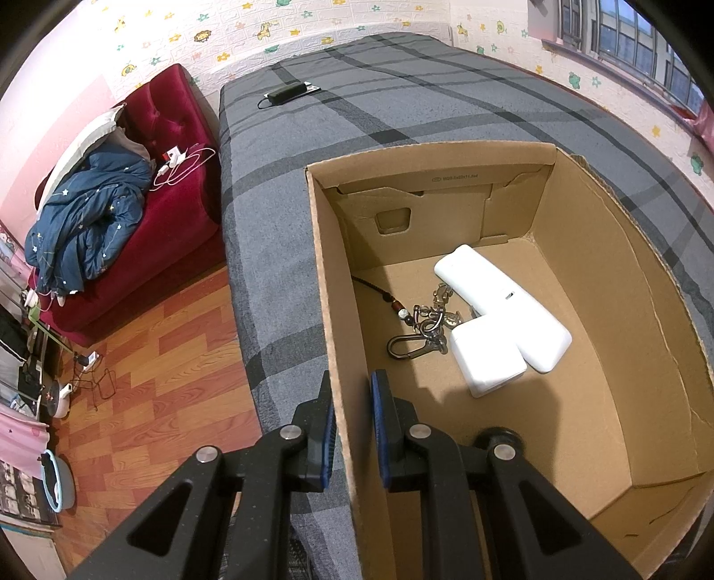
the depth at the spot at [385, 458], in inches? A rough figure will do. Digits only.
3
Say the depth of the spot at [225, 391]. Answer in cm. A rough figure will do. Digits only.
84
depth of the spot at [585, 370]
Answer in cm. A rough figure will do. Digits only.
17
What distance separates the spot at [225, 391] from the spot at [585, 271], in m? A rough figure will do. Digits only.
0.97
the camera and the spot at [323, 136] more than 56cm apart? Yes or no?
No.
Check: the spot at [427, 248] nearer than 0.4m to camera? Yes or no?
Yes.
